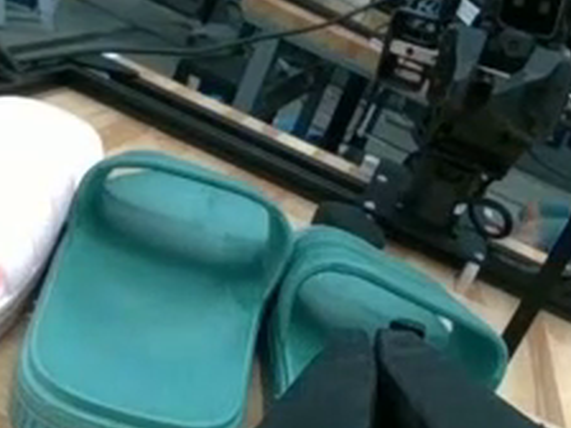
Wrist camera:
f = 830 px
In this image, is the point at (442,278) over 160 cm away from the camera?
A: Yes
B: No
B
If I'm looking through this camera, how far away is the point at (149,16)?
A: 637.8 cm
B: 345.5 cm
B
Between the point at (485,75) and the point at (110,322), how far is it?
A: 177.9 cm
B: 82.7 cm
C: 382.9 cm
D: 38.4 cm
D
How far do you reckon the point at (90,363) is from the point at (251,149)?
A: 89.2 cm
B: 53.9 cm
B
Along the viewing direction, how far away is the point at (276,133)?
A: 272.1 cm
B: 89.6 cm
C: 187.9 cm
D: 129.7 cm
B
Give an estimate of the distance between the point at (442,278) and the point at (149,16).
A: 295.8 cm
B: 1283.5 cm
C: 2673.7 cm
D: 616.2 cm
A
